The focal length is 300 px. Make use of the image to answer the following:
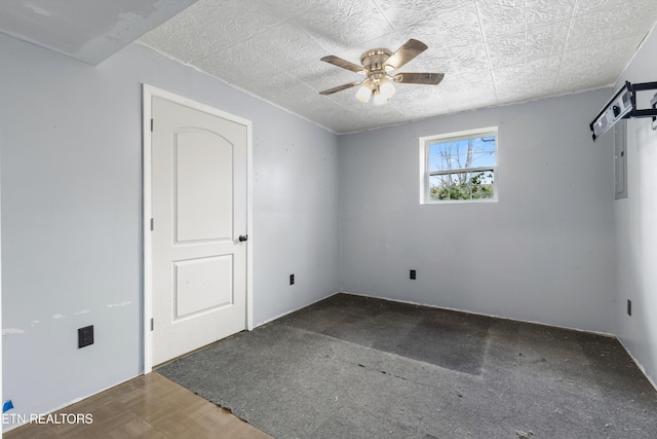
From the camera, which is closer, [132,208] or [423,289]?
[132,208]

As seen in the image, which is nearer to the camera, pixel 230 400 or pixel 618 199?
pixel 230 400

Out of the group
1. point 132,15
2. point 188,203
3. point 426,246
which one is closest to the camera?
point 132,15

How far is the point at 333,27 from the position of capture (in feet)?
6.53

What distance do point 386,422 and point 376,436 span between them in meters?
0.13

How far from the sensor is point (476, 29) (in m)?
2.03

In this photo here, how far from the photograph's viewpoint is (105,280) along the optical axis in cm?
203

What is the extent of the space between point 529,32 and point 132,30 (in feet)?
8.06

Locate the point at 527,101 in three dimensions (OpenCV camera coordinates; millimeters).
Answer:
(2117, -1258, 3232)

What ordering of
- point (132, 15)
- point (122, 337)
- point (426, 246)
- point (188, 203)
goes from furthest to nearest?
point (426, 246)
point (188, 203)
point (122, 337)
point (132, 15)

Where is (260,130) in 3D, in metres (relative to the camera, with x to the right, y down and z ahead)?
(-0.72, -0.95, 3.21)

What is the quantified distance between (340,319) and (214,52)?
2.82m

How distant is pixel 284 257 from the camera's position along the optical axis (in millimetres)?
3557

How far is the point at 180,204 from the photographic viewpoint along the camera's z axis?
246 cm

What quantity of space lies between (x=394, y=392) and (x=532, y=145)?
2.85m

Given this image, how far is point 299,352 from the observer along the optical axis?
8.50 ft

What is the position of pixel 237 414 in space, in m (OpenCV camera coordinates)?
(-0.54, 1.15, 1.79)

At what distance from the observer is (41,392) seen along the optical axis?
1.76 metres

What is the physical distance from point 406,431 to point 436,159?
310 cm

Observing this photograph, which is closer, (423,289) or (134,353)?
(134,353)

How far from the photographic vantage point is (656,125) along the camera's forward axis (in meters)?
1.90

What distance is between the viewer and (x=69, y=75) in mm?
1883

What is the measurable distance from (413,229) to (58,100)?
3.56 meters
